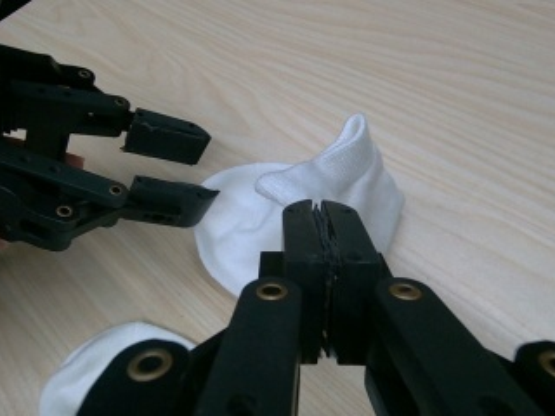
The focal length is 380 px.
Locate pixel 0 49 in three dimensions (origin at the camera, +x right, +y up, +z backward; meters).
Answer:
(-0.122, 0.070, -0.167)

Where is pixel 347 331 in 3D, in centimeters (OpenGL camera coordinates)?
(1.5, -2.6, -7.7)

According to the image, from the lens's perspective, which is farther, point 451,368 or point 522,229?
point 522,229

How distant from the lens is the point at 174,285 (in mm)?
198

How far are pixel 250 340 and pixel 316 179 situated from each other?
0.094 metres

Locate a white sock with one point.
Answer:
[252,222]

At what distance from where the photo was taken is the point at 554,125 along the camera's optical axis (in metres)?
0.206

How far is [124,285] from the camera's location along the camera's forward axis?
0.203 m

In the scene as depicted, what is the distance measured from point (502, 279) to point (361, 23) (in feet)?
0.652

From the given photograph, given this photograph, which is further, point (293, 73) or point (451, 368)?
point (293, 73)

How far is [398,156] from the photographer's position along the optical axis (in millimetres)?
213

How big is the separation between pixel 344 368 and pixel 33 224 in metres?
0.140

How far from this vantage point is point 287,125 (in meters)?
0.237

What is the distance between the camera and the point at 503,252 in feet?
0.584

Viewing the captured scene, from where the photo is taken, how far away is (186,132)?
19.9cm

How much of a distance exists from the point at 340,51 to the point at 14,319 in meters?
0.257

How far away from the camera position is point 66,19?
0.337 meters

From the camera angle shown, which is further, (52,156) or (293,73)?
(293,73)
